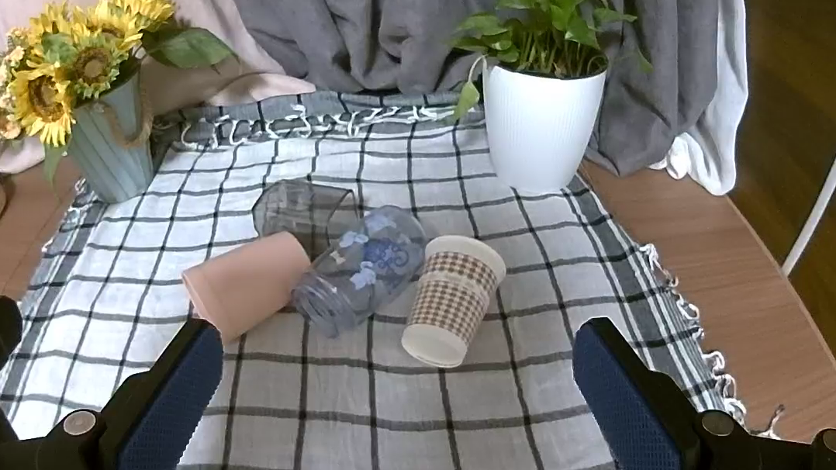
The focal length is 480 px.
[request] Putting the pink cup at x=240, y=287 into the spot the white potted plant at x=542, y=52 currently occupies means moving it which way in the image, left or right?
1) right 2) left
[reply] 1
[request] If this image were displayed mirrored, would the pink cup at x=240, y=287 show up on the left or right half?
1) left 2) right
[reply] 2
